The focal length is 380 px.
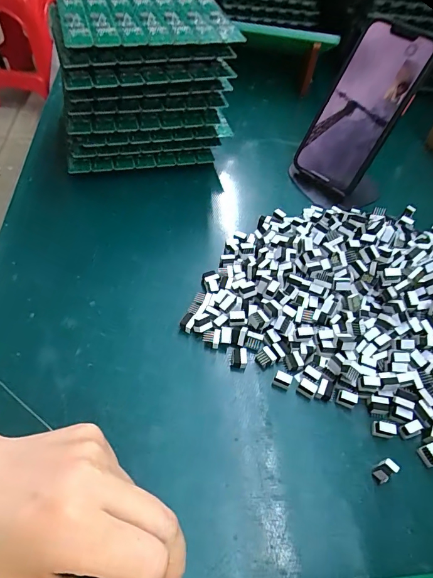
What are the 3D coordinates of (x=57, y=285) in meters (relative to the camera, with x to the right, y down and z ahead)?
(-0.131, -0.002, 0.310)

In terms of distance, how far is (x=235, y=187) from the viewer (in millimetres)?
447

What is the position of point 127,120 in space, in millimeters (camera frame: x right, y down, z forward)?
(-84, -159, 360)

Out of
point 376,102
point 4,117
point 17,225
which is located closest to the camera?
point 17,225

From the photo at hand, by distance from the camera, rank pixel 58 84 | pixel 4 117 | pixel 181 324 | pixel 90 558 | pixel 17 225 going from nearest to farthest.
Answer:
pixel 90 558
pixel 181 324
pixel 17 225
pixel 58 84
pixel 4 117

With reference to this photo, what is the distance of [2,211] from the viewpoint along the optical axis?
1.314 metres

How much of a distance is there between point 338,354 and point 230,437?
0.324 ft

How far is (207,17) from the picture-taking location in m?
0.364

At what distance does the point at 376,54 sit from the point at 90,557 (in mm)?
463

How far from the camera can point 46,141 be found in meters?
0.417

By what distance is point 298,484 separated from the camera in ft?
0.770

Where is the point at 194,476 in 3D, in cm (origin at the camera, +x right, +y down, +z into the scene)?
(-1.4, 11.8, 23.2)

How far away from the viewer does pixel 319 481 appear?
237 mm

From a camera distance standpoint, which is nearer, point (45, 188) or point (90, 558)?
point (90, 558)

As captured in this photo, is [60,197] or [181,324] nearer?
[181,324]

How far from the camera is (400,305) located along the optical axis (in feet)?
0.963

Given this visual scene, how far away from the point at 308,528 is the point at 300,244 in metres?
0.210

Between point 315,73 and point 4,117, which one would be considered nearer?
point 315,73

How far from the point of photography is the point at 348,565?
8.27 inches

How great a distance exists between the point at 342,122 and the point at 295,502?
13.92 inches

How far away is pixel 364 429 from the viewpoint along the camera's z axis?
259 mm

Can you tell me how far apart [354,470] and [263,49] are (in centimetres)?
60.8

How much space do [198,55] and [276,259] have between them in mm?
201
